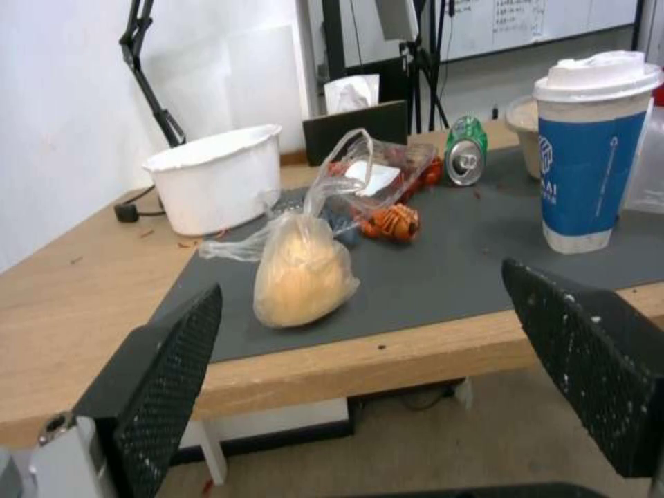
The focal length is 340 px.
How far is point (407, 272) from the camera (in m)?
0.342
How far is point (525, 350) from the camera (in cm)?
24.7
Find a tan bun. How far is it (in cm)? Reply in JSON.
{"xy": [301, 272], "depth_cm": 27.5}
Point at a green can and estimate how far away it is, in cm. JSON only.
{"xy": [464, 150], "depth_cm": 49.2}
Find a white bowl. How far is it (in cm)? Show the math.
Pixel: (217, 176)
Opposite edges: (161, 200), (279, 163)
Size in the image = √((279 - 161)² + (200 - 163)²) = 124 px
Physical size ≈ 18.5 cm
Depth = focal length × physical size / size in the image = 340 × 18.5 / 124 = 50.7 cm
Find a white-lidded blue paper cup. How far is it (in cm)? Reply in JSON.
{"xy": [591, 148], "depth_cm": 27.9}
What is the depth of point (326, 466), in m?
1.141
